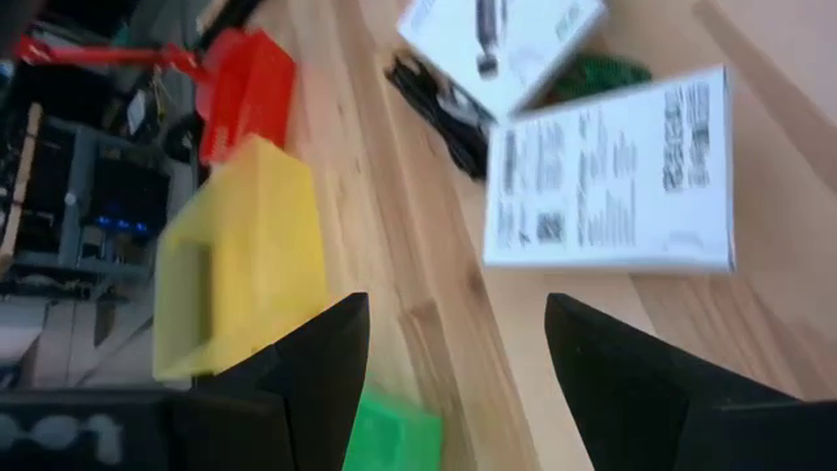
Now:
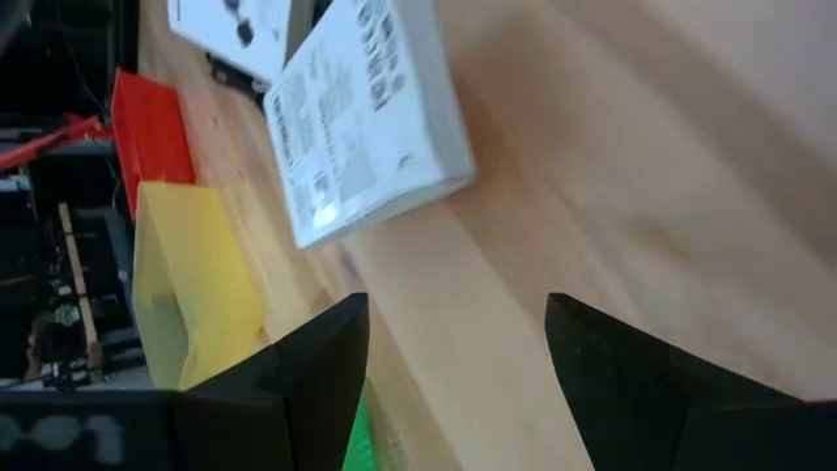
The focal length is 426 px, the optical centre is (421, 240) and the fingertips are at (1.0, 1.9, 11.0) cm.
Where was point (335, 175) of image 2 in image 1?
[579, 221]
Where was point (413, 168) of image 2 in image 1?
[694, 247]
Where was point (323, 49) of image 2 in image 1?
[601, 119]
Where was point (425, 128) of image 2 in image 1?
[726, 225]
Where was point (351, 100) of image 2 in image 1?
[630, 171]
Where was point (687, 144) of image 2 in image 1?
out of view
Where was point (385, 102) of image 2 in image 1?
[682, 190]
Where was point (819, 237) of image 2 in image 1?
out of view
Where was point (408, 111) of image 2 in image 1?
[709, 205]
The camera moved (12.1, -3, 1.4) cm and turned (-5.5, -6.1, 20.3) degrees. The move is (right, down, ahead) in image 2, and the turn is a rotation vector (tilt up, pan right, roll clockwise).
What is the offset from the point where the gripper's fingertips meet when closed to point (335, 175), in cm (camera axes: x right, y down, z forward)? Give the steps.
Same point in image 1: (579, 221)
Lens distortion: small
Without the rotation = (579, 221) rotated by (5.5, 6.1, -20.3) degrees = (610, 113)
Parallax in x = 610 − 335 = 275 px
Pixels from centre = 610 − 421 = 189 px
Depth = (focal length × move right − pixels from centre × move ahead) ÷ parallax = (426 × 12.1 − 189 × 1.4) ÷ 275 = (5154.6 − 264.6) ÷ 275 = 4890 ÷ 275 = 17.8 cm
Right of the camera = (x − centre x) × depth ÷ focal length = (335 − 421) × 17.8 ÷ 426 = -3.6 cm
Down from the camera = (y − centre y) × depth ÷ focal length = (175 − 240) × 17.8 ÷ 426 = -2.7 cm
From the fingertips = (right, down, depth) − fingertips = (-3.6, -2.7, 17.8) − (1.0, 1.9, 11.0) = (-4.6, -4.6, 6.8) cm
Between the fingers? no
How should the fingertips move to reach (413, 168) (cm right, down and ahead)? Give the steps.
Same point in image 1: (694, 247)
Lens distortion: small
Without the rotation = (694, 247) rotated by (5.5, 6.1, -20.3) degrees = (743, 93)
Parallax in x = 743 − 413 = 330 px
Pixels from centre = 743 − 421 = 322 px
Depth = (focal length × move right − pixels from centre × move ahead) ÷ parallax = (426 × 12.1 − 322 × 1.4) ÷ 330 = (5154.6 − 450.8) ÷ 330 = 4703.8 ÷ 330 = 14.3 cm
Right of the camera = (x − centre x) × depth ÷ focal length = (413 − 421) × 14.3 ÷ 426 = -0.3 cm
Down from the camera = (y − centre y) × depth ÷ focal length = (168 − 240) × 14.3 ÷ 426 = -2.4 cm
From the fingertips = (right, down, depth) − fingertips = (-0.3, -2.4, 14.3) − (1.0, 1.9, 11.0) = (-1.3, -4.3, 3.3) cm
Between the fingers? no
